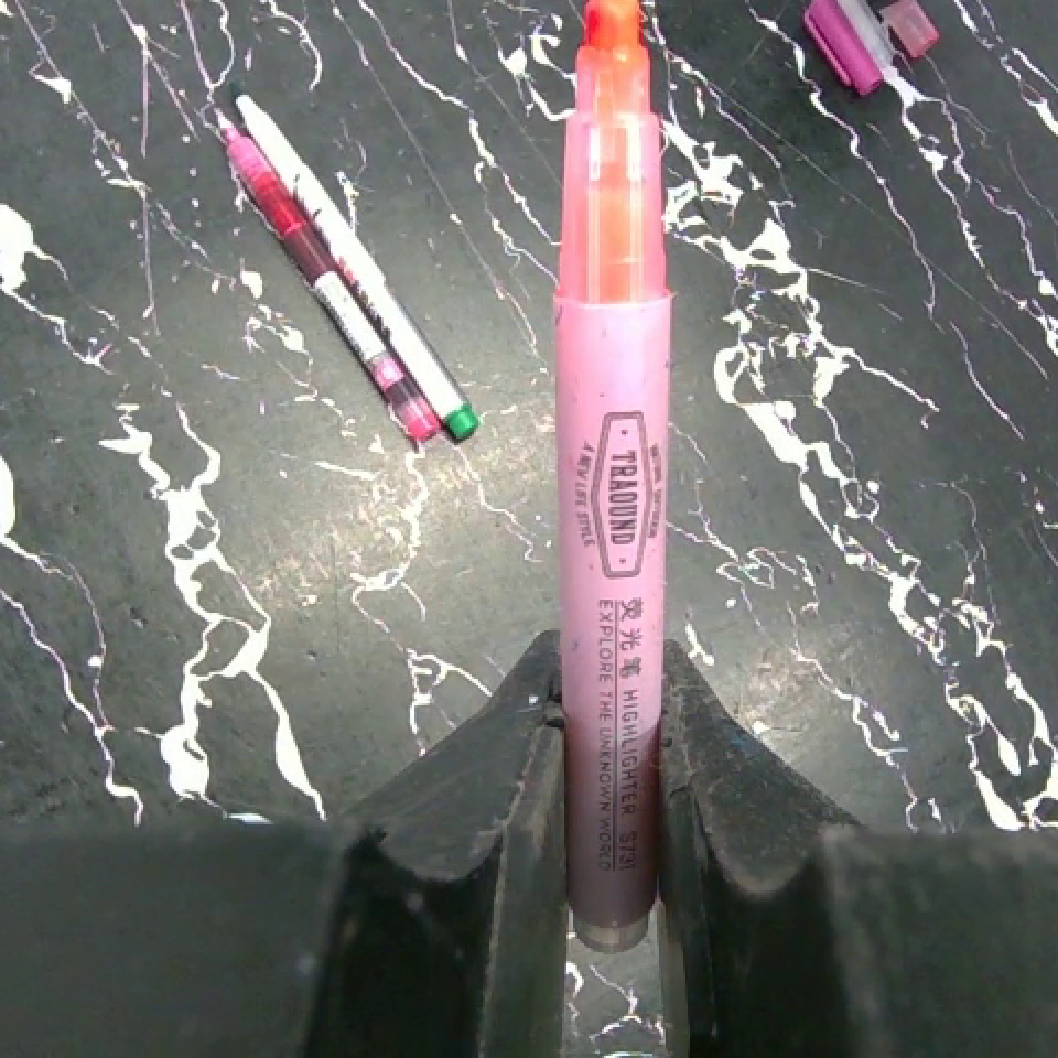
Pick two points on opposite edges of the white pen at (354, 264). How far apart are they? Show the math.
Real size ~ 13.5 cm
Edges: (235, 87), (470, 436)
Apparent size = sqrt((470 - 235)**2 + (436 - 87)**2) = 421 px
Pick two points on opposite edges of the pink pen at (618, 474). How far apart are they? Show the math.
Real size ~ 1.1 cm
Edges: (558, 474), (664, 474)
Apparent size = 664 - 558 = 106 px
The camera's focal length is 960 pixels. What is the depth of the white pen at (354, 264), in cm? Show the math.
Distance = focal length * real size / apparent size = 960 * 13.5 / 421 = 30.8 cm
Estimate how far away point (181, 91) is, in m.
0.300
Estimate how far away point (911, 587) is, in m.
0.347
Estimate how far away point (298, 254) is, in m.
0.298
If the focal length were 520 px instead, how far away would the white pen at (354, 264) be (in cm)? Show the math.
Distance = focal length * real size / apparent size = 520 * 13.5 / 421 = 16.7 cm
